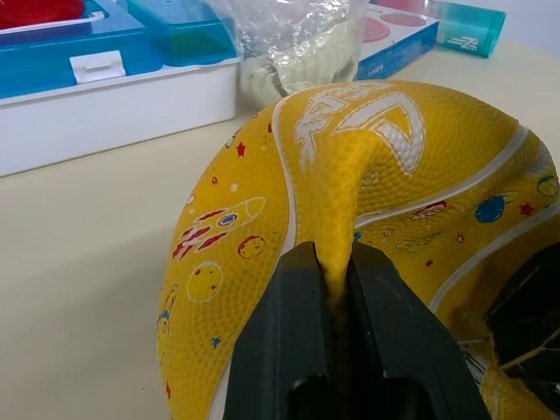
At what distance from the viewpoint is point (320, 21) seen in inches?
14.63

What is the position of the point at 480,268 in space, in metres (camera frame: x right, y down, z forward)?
(0.069, 0.020, 0.138)

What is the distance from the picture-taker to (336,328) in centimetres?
7.6

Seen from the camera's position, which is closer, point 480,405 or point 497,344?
point 480,405

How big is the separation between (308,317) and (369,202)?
42 mm

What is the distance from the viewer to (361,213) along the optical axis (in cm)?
10.1

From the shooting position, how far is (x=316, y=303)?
6.7cm

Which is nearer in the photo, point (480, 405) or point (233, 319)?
point (480, 405)

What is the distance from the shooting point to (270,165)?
4.95 inches

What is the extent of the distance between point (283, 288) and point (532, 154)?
101 millimetres

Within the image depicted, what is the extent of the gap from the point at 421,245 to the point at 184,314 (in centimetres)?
7.4

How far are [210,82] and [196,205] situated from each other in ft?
0.871

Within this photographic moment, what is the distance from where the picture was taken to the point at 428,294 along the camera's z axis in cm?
13.6

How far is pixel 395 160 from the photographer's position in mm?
93

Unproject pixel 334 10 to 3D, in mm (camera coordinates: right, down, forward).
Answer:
(51, -186, 379)

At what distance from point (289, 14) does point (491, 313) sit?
1.046 feet

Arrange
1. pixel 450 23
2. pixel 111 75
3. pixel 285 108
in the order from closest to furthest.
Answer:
1. pixel 285 108
2. pixel 111 75
3. pixel 450 23

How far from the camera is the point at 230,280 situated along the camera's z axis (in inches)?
4.26

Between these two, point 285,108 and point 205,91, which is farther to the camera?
point 205,91

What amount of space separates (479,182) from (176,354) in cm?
9.6

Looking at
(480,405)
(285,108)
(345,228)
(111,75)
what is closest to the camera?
(480,405)

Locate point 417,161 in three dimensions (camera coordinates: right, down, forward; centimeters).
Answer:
(3.3, -1.2, 9.8)

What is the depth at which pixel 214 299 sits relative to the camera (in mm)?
106
